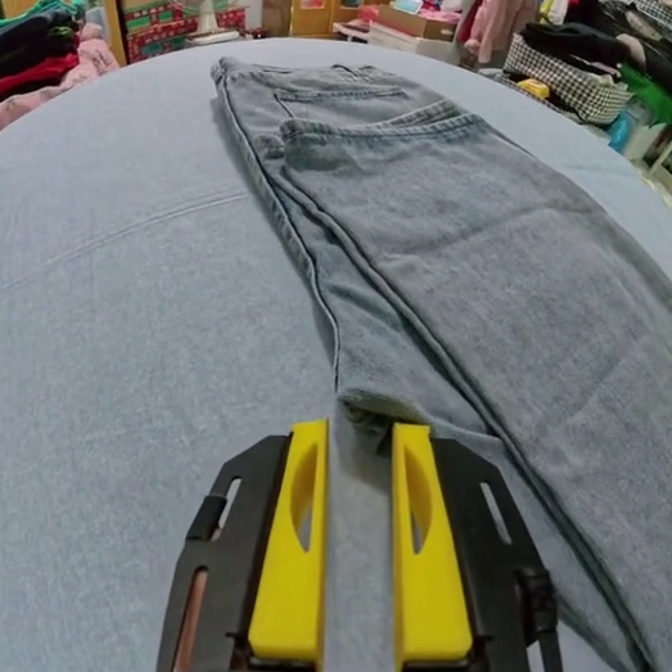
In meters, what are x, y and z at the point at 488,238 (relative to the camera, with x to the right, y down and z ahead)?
(0.107, -0.074, 0.249)

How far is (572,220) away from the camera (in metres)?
0.285

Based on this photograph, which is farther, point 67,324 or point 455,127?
point 455,127

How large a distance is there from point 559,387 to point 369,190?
183 mm

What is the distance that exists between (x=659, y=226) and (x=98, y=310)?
589mm

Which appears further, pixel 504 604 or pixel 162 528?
pixel 162 528

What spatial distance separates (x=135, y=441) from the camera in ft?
0.535

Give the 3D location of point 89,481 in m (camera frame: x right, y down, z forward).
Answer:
(-0.126, 0.064, 0.149)

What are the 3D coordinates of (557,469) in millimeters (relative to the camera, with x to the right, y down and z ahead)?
(110, 61, 151)

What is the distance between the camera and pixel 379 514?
151 mm

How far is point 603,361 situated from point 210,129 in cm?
39.9

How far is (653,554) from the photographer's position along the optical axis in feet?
0.421

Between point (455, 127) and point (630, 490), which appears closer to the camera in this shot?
point (630, 490)

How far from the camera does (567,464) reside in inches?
6.08

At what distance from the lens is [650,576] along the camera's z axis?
0.119m

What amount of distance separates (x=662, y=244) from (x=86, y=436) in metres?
0.565

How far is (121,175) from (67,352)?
0.191 metres

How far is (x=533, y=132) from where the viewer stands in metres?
0.417

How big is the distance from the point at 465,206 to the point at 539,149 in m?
0.231

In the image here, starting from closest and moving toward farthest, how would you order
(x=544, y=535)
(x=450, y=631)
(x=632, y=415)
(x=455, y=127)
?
(x=450, y=631) → (x=544, y=535) → (x=632, y=415) → (x=455, y=127)

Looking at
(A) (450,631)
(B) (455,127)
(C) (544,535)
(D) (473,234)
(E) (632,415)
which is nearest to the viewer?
(A) (450,631)

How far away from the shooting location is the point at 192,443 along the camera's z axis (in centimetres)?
16.5

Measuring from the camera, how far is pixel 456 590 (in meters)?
0.059
